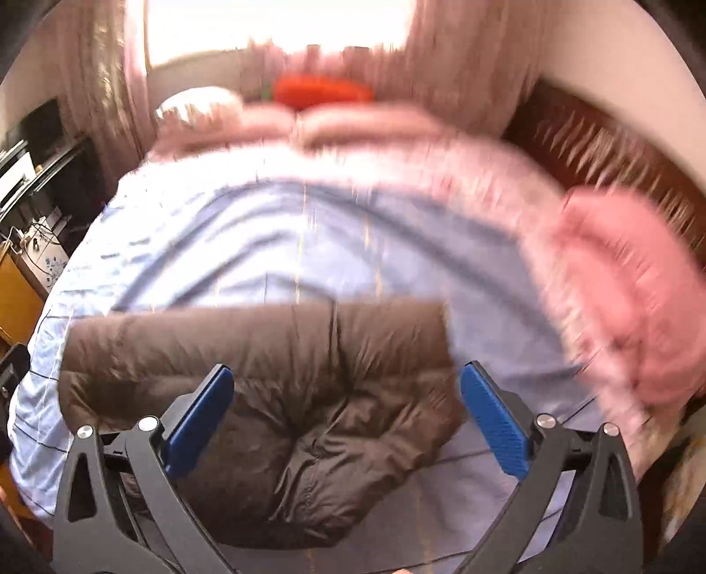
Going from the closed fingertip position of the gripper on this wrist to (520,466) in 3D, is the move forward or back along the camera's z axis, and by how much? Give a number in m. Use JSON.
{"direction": "back", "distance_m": 0.074}

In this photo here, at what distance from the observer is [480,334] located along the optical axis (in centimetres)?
45.6

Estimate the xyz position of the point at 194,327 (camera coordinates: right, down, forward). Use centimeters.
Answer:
(-17.2, 4.3, 26.9)

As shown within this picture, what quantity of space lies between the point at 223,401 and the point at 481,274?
57.4 centimetres

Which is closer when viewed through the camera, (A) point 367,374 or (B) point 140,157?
(A) point 367,374

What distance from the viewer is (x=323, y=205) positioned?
2.200 ft

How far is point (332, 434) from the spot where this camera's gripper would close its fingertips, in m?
0.167

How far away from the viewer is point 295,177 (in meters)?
0.756

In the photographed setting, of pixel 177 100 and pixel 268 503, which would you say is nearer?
pixel 268 503

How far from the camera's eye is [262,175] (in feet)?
2.504

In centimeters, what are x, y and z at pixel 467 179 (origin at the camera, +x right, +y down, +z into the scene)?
(41.6, -38.5, 83.3)

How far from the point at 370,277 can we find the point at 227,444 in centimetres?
39.3

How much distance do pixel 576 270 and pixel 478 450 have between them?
602 millimetres

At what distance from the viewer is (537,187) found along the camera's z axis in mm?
879

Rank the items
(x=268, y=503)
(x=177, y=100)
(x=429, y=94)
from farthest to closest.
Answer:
(x=429, y=94), (x=177, y=100), (x=268, y=503)

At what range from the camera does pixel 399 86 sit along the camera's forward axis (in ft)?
3.688

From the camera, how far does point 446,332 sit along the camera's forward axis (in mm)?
320

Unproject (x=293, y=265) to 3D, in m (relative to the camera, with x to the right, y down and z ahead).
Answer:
(-0.108, -0.049, 0.533)

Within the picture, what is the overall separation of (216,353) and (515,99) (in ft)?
6.080

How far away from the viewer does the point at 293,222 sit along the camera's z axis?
62.1 centimetres

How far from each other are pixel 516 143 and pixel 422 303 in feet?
5.114

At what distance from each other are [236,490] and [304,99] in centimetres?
140.7

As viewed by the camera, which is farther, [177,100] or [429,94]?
[429,94]

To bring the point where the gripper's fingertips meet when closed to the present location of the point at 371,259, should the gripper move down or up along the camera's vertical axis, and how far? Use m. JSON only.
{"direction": "up", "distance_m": 0.099}

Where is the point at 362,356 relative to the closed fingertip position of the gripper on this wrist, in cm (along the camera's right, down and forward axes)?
(1.5, 3.7, 16.2)

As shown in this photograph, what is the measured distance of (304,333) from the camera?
0.961ft

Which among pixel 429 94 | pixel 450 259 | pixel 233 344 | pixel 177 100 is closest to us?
pixel 233 344
